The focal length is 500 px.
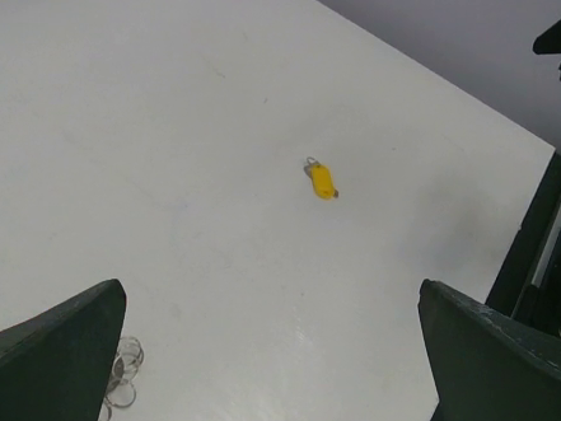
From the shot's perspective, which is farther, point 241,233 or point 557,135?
point 557,135

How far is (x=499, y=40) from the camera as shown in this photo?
75.3 cm

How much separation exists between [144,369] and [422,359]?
0.823 feet

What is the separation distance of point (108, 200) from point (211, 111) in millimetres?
178

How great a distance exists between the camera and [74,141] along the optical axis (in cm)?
51.0

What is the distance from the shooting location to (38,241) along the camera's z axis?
0.431m

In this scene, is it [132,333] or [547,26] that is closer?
[132,333]

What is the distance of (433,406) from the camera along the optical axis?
0.431 m

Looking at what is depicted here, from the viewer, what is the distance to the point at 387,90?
0.713m

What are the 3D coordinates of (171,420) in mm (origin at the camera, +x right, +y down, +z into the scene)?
(-82, 158, 366)

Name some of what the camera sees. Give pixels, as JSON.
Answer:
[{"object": "keyring", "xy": [124, 368]}]

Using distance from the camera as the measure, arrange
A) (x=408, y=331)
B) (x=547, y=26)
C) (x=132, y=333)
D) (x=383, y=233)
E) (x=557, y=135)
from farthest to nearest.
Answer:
(x=557, y=135) > (x=547, y=26) > (x=383, y=233) > (x=408, y=331) > (x=132, y=333)

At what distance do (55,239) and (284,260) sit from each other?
21.0 cm

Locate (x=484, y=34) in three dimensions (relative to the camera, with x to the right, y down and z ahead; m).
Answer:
(0.306, -0.263, 0.761)

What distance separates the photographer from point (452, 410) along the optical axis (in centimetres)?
12.0

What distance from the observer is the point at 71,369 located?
0.109 metres

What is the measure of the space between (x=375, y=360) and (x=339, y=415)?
65 mm

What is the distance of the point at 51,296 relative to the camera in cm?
40.2
